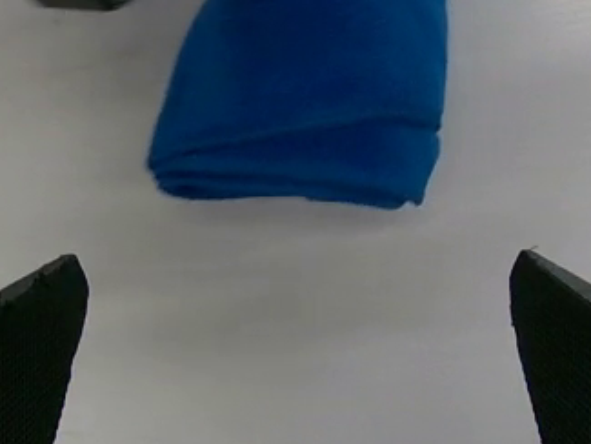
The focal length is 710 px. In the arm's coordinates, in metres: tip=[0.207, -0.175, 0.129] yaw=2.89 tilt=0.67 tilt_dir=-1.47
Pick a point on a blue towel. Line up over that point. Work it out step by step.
Blue towel: at (311, 64)
Going straight down, the gripper lands at: (373, 147)
Error right in the picture: about -0.002 m
Error up in the picture: about 0.039 m
Picture right, in the arm's axes = (cos(yaw), sin(yaw)) = (cos(2.89), sin(2.89)) = (-0.969, 0.249)
Picture up, in the arm's axes = (-sin(yaw), cos(yaw)) = (-0.249, -0.969)
Move = error right * picture right + error up * picture up = -0.002 * (-0.969, 0.249) + 0.039 * (-0.249, -0.969) = (-0.008, -0.038) m
Target = tip + move = (0.207, -0.175) + (-0.008, -0.038) = (0.199, -0.213) m
Distance to move = sqrt((-0.008)^2 + (-0.038)^2) = 0.039 m
Lined up before the move (within 0.02 m)? 0.039 >= 0.02, so no
